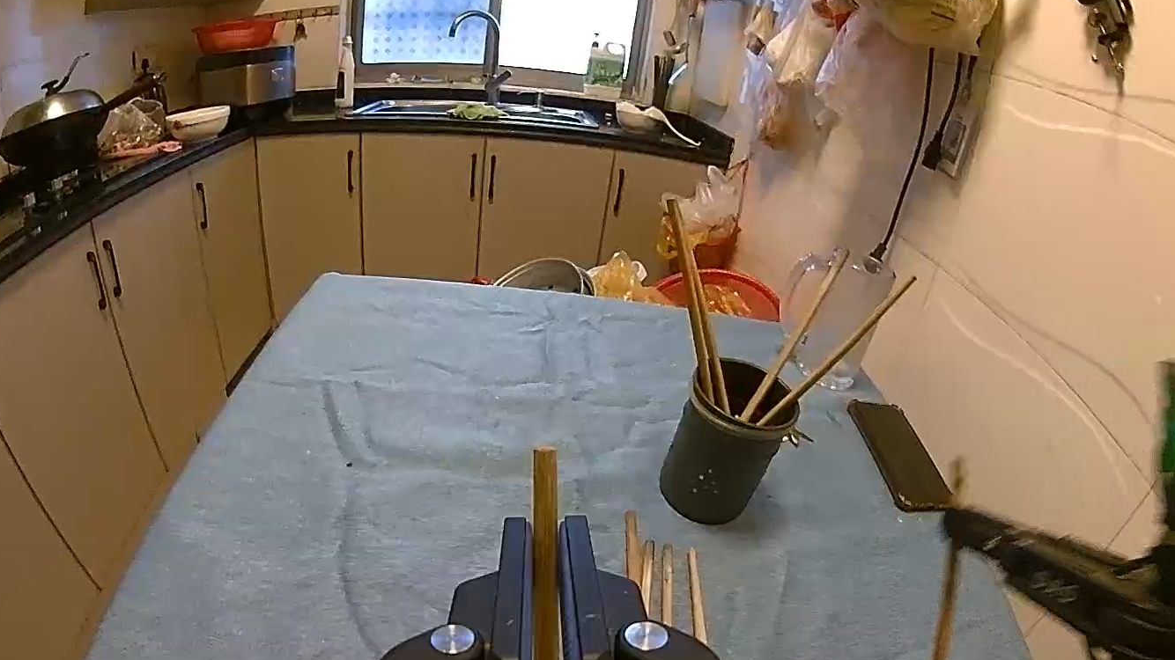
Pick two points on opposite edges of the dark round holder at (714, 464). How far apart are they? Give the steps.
Real span: about 12.4 cm
Edges: (702, 523), (756, 366)
Span in the image = sqrt((756 - 702)^2 + (523 - 366)^2) = 166 px
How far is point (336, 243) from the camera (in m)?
1.585
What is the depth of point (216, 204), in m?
1.233
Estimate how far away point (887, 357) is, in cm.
71.3
